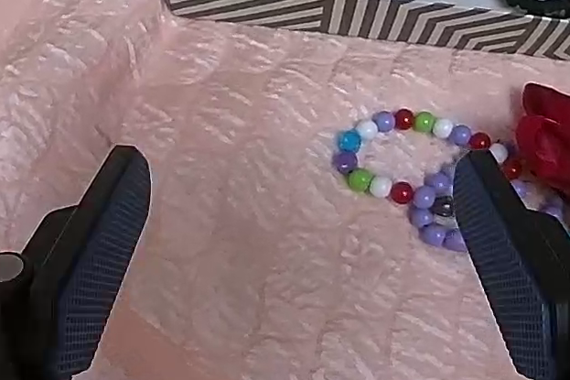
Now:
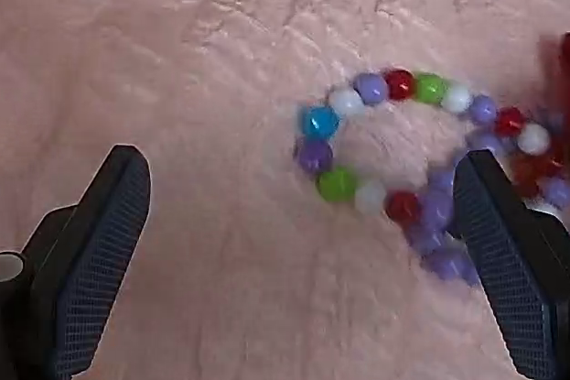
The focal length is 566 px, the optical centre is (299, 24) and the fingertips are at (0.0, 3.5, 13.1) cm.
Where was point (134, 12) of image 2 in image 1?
[230, 73]
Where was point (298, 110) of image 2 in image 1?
[335, 134]
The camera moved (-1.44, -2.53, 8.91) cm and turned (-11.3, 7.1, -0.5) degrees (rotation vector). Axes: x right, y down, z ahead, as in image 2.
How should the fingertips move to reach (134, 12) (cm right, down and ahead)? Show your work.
Match in image 1: (230, 73)
Lens distortion: small
With the camera's turn undone = (230, 73) rotated by (11.3, -7.1, 0.5) degrees = (157, -40)
Shift in y = -40 - 12 = -52 px
Pixels from centre = -40 - 24 = -64 px
Depth = (focal length * move down - pixels from centre * move ahead) / shift = (566 * (-2.53) - (-64) * 8.91) / (-52) = (-1431.98 - (-570.24)) / (-52) = -861.74 / (-52) = 16.6 cm
Right of the camera: about -5.0 cm
Down from the camera: about -0.4 cm
From the fingertips = (right, down, depth) - fingertips = (-5.0, -0.4, 16.6) - (0.0, 3.5, 13.1) = (-5.0, -3.9, 3.5) cm
Is that point where the fingertips would close? no
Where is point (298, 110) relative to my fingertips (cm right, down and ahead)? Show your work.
Match in image 1: (335, 134)
Lens distortion: small
With the camera's turn undone = (335, 134) rotated by (11.3, -7.1, 0.5) degrees = (264, 21)
Shift in y = 21 - 110 = -89 px
Pixels from centre = 21 - 24 = -3 px
Depth = (focal length * move down - pixels from centre * move ahead) / shift = (566 * (-2.53) - (-3) * 8.91) / (-89) = (-1431.98 - (-26.73)) / (-89) = -1405.25 / (-89) = 15.8 cm
Right of the camera = (x - centre x) * depth / focal length = (298 - 299) * 15.8 / 566 = 0.0 cm
Down from the camera = (y - centre y) * depth / focal length = (110 - 24) * 15.8 / 566 = 2.4 cm
From the fingertips = (right, down, depth) - fingertips = (0.0, 2.4, 15.8) - (0.0, 3.5, 13.1) = (0.0, -1.1, 2.7) cm
Is that point where the fingertips would close? no
